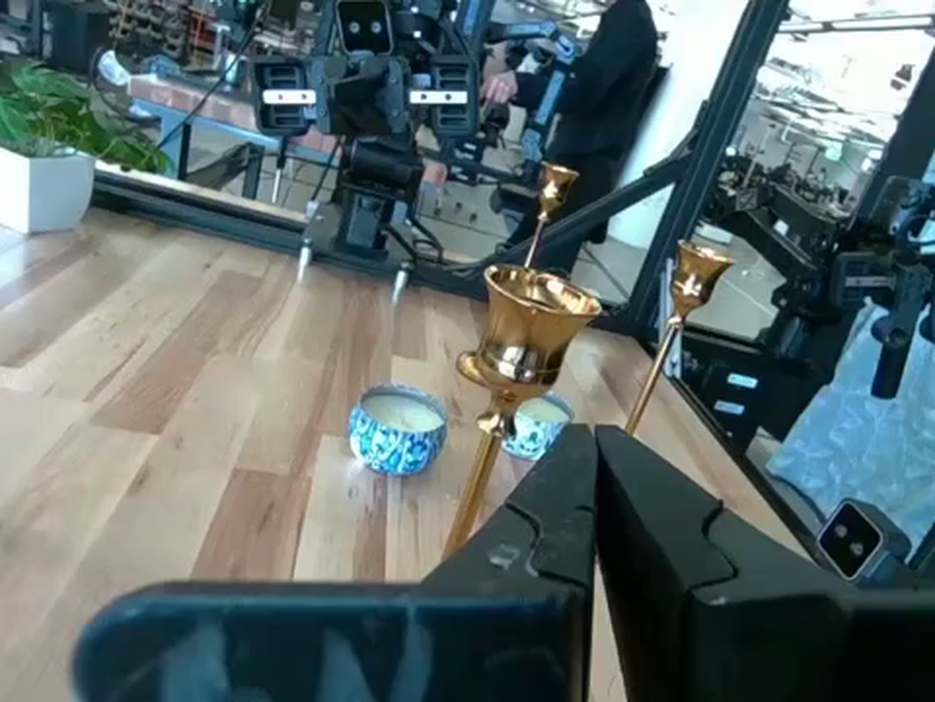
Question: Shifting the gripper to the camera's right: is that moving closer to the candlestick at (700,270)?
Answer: Yes.

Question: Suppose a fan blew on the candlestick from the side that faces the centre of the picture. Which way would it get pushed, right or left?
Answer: Right.

